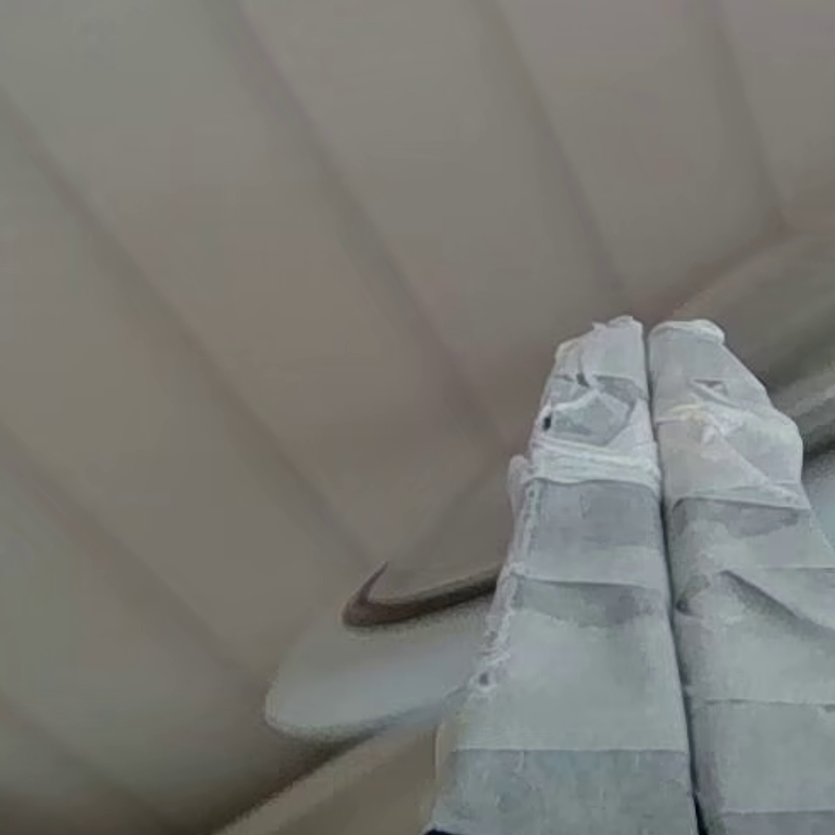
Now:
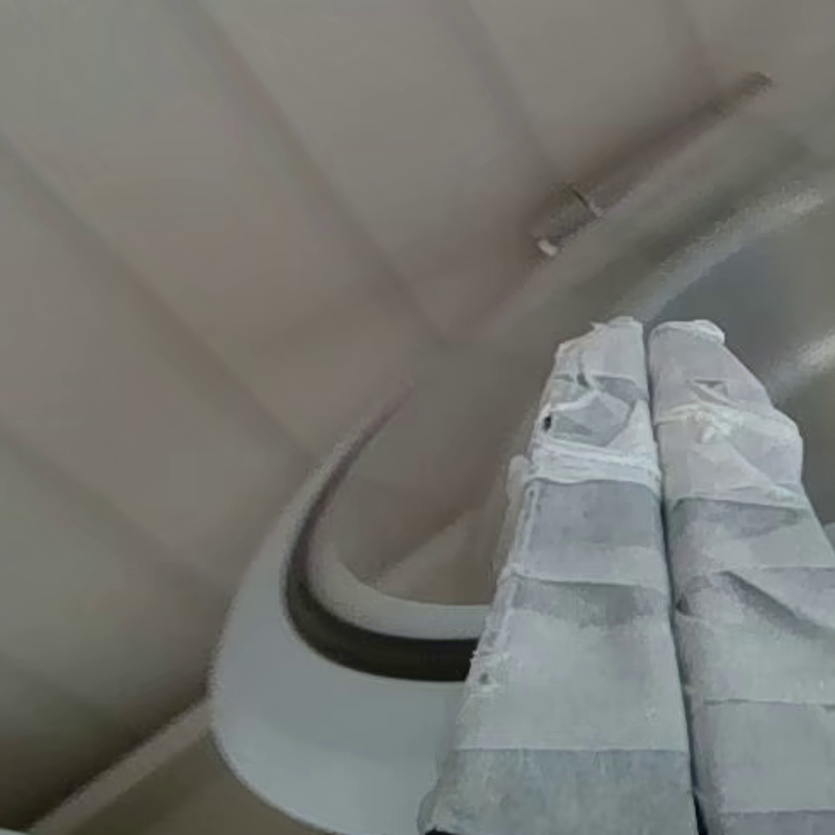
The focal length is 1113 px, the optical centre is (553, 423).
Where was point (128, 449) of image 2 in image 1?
[208, 551]
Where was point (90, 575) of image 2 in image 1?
[162, 670]
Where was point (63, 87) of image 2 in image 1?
[181, 218]
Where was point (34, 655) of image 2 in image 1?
[101, 746]
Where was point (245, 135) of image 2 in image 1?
[343, 263]
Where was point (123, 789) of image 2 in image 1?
out of view
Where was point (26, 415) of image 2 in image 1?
[116, 517]
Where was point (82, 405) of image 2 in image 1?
[169, 509]
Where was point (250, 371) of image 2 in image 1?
[329, 481]
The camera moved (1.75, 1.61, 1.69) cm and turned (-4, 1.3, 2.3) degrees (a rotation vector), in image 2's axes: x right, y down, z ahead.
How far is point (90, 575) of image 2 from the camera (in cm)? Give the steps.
Match in image 1: (162, 670)
Lens distortion: small
With the camera's turn undone = (162, 670) rotated by (4, -1.3, -2.3) degrees = (148, 607)
Disparity in x = 148 - 90 = 58 px
Pixels from centre = 148 - 553 = -405 px
Depth = (focal length * move right - pixels from centre * move ahead) / disparity = (1113 * 1.75 - (-405) * 1.69) / 58 = (1947.75 - (-684.45)) / 58 = 2632.2 / 58 = 45.4 cm
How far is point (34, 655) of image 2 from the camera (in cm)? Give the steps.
Match in image 1: (101, 746)
Lens distortion: small
With the camera's turn undone = (101, 746) rotated by (4, -1.3, -2.3) degrees = (92, 684)
Disparity in x = 92 - 34 = 58 px
Pixels from centre = 92 - 553 = -461 px
Depth = (focal length * move right - pixels from centre * move ahead) / disparity = (1113 * 1.75 - (-461) * 1.69) / 58 = (1947.75 - (-779.09)) / 58 = 2726.84 / 58 = 47.0 cm
